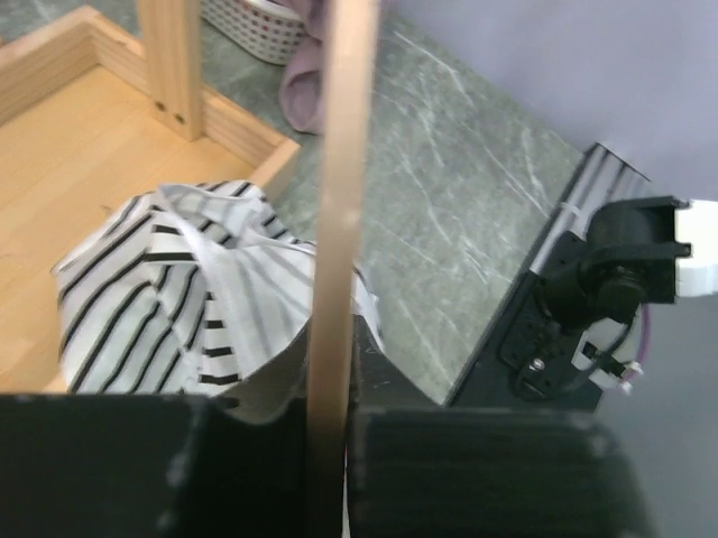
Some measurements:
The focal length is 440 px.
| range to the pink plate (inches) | Can't see any pink plate |
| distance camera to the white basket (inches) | 17.1 |
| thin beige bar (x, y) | (342, 168) |
